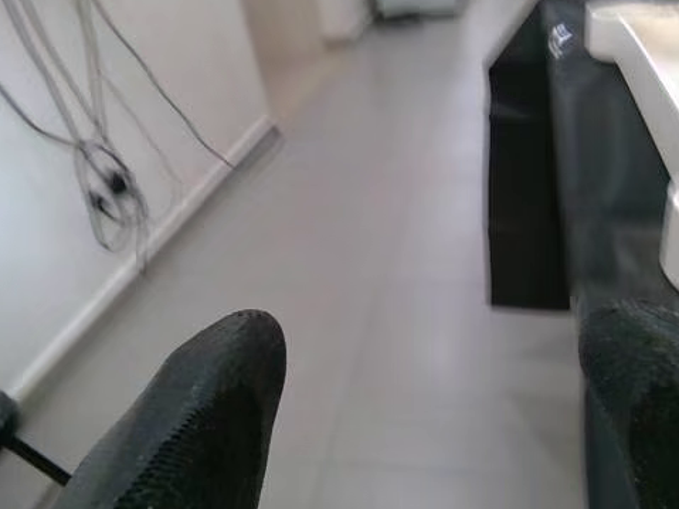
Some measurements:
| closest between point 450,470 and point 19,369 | point 450,470 |
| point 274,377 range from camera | 9 cm |
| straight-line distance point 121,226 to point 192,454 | 145 cm |
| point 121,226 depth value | 142 cm |
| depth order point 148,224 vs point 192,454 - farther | point 148,224 |
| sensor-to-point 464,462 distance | 91 cm |
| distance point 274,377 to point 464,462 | 90 cm |
